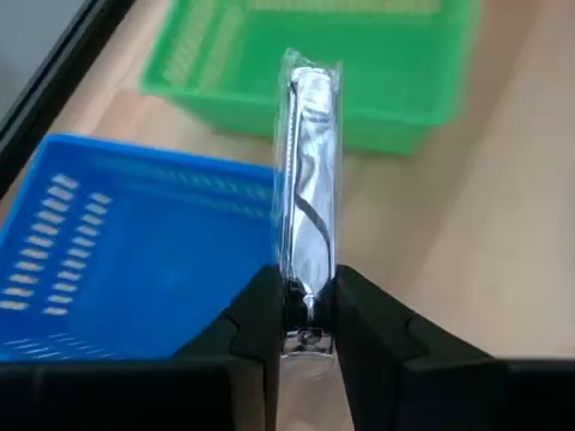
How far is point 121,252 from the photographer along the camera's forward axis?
8.99 inches

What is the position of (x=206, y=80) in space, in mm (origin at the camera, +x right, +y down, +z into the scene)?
(-47, -79, 225)

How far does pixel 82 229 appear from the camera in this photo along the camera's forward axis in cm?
21.9

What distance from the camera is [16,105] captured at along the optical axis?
0.27 meters

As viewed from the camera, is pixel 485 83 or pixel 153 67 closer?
pixel 153 67

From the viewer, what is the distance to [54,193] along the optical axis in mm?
200

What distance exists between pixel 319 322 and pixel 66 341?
185 millimetres

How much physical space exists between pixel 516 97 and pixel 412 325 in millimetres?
188

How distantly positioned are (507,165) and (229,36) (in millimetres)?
174

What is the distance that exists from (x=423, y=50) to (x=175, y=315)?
205mm

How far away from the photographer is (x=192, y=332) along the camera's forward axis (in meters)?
0.20

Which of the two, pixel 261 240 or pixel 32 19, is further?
pixel 32 19

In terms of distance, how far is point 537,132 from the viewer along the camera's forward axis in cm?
20.1

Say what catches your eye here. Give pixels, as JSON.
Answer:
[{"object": "clear wrapper", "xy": [309, 180]}]

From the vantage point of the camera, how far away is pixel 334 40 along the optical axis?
24.3 centimetres

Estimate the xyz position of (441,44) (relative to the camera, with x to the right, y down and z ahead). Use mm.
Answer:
(87, -97, 223)

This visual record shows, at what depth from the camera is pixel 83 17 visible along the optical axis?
0.29m

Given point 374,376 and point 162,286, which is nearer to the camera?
point 374,376
